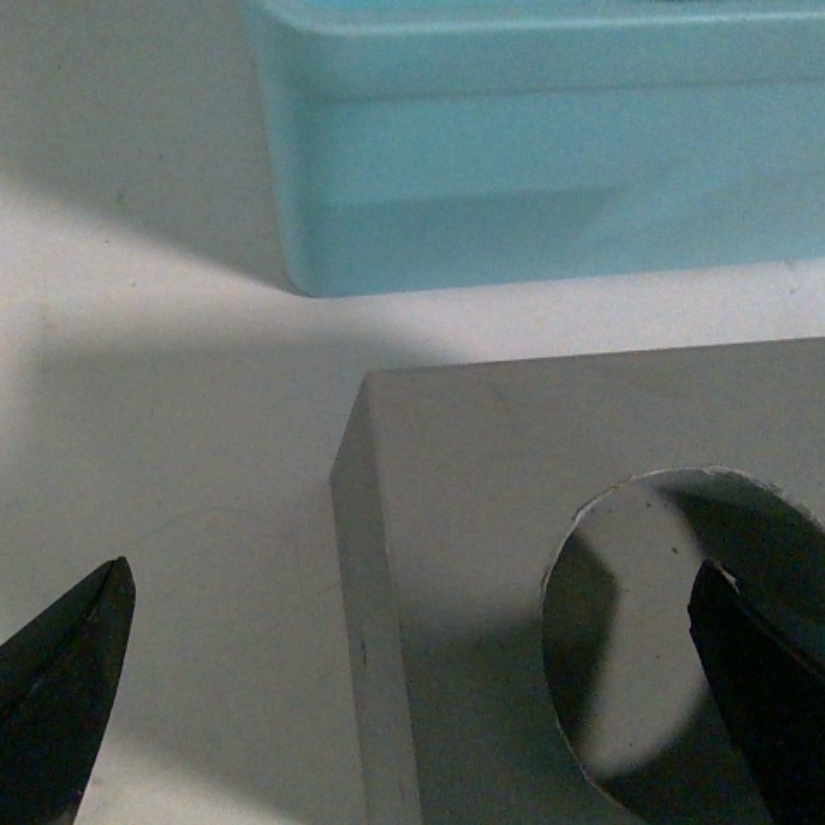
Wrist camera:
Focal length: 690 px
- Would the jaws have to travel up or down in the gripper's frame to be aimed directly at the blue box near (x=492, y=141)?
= up
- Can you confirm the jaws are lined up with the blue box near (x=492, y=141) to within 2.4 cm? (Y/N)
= N
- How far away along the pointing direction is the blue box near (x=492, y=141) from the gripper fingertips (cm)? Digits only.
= 5.2
